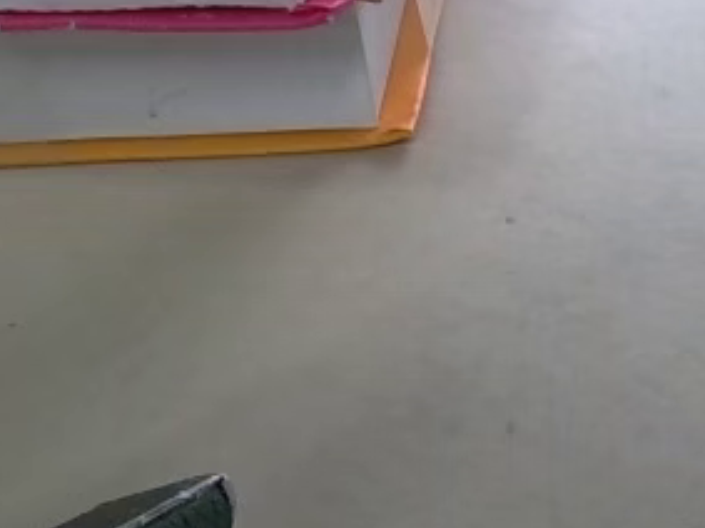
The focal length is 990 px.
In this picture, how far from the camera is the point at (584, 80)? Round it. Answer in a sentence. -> It's 21cm away.
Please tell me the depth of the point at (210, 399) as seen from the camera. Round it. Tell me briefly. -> Maybe 15cm.
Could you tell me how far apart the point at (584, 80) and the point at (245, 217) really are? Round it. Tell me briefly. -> roughly 8cm
